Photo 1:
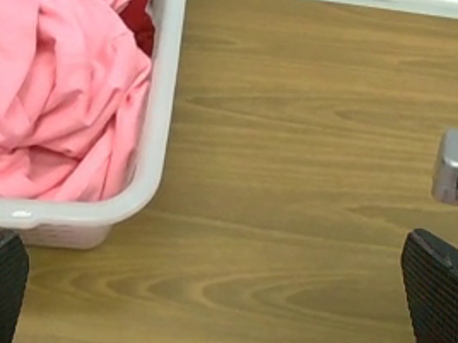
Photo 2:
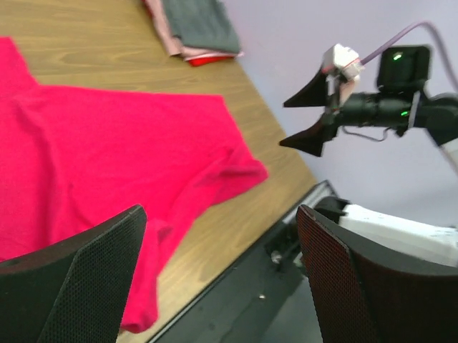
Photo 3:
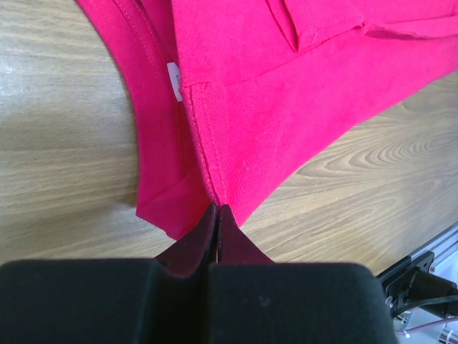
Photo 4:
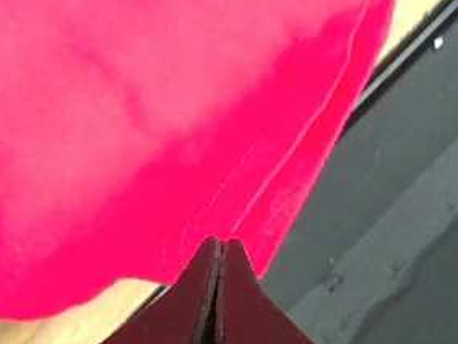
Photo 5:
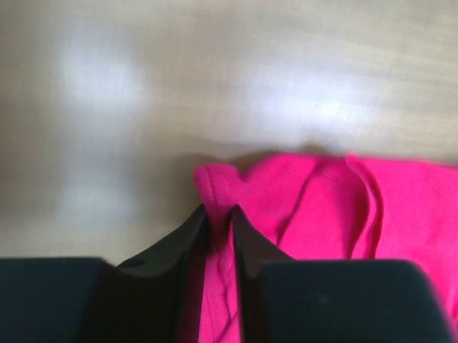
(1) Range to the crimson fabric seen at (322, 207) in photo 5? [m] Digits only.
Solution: 0.16
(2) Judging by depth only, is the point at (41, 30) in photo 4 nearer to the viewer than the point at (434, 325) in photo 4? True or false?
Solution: True.
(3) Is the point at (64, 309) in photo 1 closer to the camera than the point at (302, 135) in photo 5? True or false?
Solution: False.
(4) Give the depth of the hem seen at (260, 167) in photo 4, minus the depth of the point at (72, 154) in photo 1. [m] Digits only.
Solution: -0.17
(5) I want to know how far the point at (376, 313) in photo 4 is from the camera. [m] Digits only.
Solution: 0.28
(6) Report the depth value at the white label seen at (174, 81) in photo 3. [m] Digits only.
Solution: 0.18
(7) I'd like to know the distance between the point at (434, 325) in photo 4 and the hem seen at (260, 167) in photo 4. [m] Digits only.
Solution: 0.12
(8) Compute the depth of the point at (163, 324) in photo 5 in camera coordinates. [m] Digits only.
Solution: 0.06
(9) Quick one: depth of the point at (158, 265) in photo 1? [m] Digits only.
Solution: 0.46
